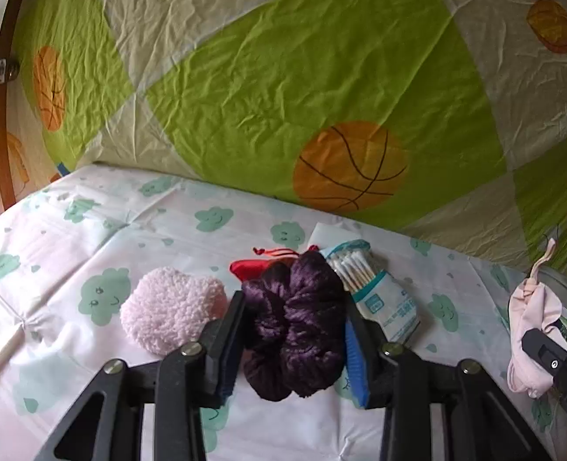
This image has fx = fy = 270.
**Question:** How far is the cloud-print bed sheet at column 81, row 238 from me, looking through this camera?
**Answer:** 0.231 m

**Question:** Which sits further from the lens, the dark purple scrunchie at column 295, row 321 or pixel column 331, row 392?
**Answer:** pixel column 331, row 392

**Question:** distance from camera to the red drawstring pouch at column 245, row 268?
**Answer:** 0.187 m

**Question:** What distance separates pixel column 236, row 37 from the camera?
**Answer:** 0.260 m

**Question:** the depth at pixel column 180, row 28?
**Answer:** 0.253 m

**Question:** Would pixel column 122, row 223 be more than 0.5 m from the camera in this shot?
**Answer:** no

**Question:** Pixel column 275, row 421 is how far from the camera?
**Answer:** 0.137 m

